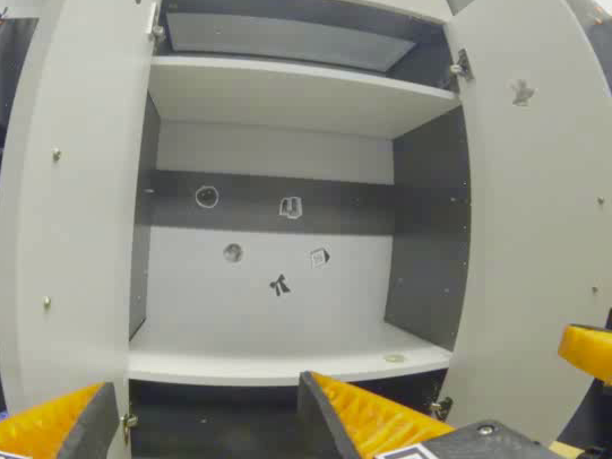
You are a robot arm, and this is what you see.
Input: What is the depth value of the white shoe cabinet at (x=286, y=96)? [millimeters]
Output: 541 mm.
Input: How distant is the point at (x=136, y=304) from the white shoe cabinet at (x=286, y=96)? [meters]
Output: ~0.443 m
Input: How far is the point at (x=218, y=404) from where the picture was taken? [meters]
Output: Maybe 0.637 m.
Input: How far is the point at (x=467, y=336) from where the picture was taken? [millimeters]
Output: 481 mm, roughly.
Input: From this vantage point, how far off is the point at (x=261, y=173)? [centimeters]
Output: Looks like 66.1 cm.
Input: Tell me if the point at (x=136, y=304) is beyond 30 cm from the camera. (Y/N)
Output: Y.
